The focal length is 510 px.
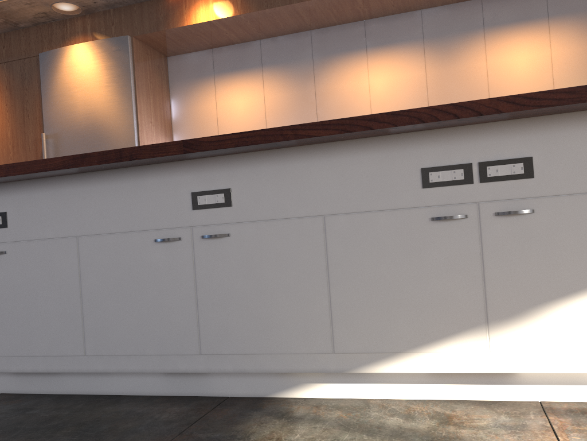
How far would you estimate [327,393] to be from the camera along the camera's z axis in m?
1.84

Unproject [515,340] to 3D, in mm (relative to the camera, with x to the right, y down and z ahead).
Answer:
(636, 345, 1614)

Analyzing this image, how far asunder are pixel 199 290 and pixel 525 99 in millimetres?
1289

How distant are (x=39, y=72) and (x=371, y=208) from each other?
4.24 m

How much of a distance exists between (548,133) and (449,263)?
51 cm

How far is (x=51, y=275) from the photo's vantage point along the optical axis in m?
2.09

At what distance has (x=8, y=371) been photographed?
2.16 m

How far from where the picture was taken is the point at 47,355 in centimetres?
210

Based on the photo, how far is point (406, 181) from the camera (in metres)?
1.70

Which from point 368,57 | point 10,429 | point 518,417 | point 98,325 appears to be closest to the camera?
point 518,417

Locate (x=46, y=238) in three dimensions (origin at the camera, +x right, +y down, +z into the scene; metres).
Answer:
(-1.11, 0.03, 2.10)

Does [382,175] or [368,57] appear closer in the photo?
[382,175]

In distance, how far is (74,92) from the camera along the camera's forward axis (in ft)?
14.7

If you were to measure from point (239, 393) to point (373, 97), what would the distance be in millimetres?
3141

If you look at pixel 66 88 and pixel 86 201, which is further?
pixel 66 88

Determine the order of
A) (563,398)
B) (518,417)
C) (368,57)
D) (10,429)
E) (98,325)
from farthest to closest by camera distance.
(368,57) → (98,325) → (10,429) → (563,398) → (518,417)

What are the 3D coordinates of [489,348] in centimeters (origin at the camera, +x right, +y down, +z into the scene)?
(56, 38, 164)

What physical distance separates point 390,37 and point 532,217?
320 cm

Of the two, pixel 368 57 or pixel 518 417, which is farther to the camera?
pixel 368 57

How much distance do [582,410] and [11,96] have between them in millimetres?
5194

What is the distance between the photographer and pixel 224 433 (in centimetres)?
157

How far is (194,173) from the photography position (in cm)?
191

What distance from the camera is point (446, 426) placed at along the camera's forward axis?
1.50 meters
